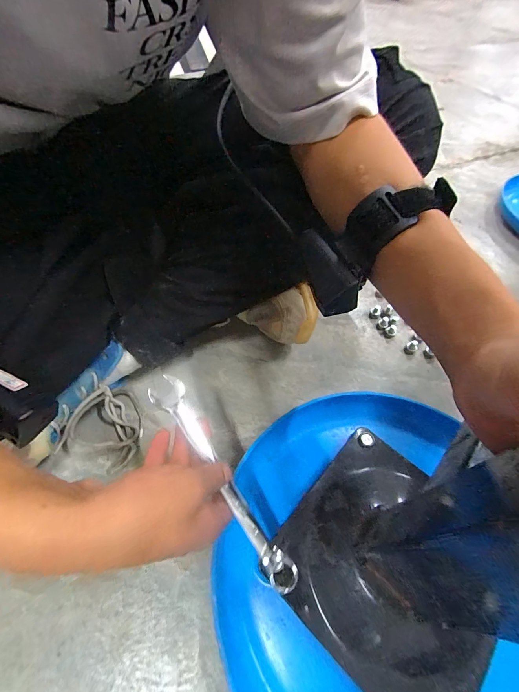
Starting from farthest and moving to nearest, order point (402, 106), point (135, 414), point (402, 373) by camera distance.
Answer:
point (402, 373) → point (135, 414) → point (402, 106)

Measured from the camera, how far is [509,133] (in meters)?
0.837

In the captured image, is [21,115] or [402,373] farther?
[402,373]

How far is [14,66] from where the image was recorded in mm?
178

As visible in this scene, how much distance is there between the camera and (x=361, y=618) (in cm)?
23.1

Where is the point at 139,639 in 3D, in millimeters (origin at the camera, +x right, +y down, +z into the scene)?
(-95, 232, 246)

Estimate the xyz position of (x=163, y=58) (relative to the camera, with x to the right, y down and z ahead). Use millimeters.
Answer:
(-67, -200, 215)

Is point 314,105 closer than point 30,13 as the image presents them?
No

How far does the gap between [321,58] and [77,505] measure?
0.296 m

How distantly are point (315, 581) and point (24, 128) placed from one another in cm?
41.8

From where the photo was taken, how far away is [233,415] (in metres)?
0.351

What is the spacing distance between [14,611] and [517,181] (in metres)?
0.986

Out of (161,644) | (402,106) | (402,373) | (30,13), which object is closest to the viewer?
(30,13)

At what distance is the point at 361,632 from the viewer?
8.96 inches

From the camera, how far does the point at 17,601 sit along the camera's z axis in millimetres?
256

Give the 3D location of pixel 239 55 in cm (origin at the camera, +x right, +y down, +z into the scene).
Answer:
(-1.4, -20.5, 21.9)

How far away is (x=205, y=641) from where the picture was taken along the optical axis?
244 millimetres

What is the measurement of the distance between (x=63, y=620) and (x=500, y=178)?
3.200ft

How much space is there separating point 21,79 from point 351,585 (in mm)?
412

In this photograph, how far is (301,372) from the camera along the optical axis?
38.4 cm

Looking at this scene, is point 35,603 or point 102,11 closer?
point 102,11

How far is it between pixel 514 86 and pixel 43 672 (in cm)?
166.1

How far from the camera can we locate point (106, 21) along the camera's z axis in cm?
16.1
